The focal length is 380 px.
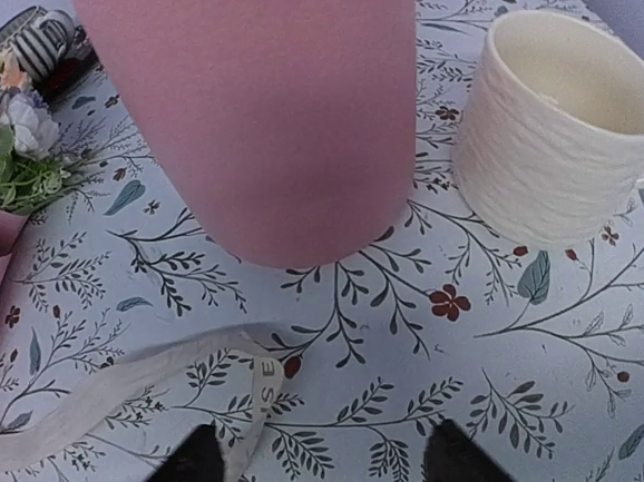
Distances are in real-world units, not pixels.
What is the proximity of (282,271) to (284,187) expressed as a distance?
0.07 meters

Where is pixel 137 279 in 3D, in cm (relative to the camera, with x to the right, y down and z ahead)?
(-10.6, 2.2, 19.9)

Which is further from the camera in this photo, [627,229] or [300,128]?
[627,229]

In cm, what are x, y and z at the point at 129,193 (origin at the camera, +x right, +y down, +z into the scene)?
(-12.9, -3.3, 23.2)

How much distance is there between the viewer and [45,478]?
0.484 ft

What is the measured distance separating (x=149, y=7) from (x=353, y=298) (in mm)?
147

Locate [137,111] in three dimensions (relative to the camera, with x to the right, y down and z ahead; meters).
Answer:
(-0.061, -0.043, 0.111)

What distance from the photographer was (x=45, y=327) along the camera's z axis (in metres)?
0.19

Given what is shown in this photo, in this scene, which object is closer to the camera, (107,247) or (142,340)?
(142,340)

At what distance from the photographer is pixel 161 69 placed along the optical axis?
87 mm

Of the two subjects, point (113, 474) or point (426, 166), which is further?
point (426, 166)

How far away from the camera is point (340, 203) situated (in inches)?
5.75

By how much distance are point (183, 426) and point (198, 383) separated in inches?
0.92

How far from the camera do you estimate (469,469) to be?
0.07m

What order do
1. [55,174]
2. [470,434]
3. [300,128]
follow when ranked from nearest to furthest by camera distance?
[300,128] → [470,434] → [55,174]

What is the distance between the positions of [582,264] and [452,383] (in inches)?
3.81

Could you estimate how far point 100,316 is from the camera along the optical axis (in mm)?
191

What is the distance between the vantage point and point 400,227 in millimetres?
194

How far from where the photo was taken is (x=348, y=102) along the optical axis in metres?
0.11

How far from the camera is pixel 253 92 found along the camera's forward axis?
9.5cm

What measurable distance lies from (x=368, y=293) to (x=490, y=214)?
0.239 feet

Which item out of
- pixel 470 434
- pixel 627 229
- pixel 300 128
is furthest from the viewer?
pixel 627 229

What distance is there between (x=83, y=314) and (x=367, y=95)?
19.9 cm
